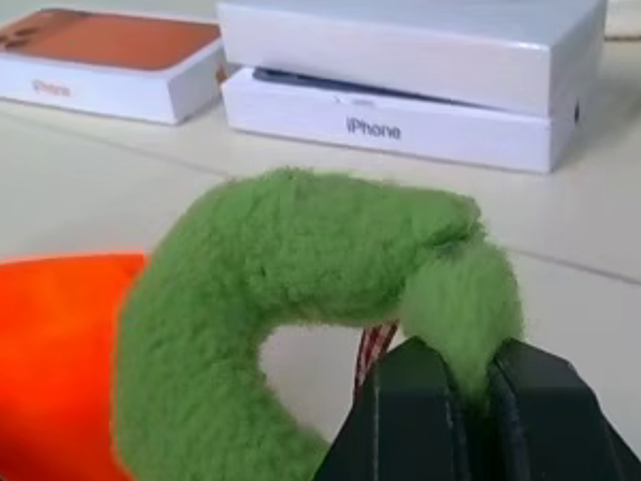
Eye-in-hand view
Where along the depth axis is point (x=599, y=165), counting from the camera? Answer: The camera is 38.5 cm from point (x=599, y=165).
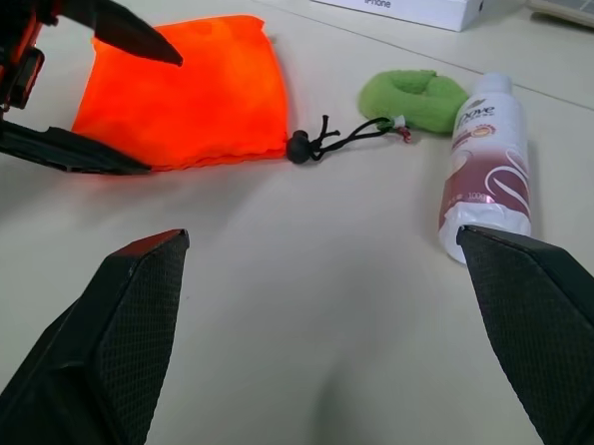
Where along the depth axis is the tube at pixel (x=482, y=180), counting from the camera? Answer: The camera is 17.5 cm from the tube at pixel (x=482, y=180).
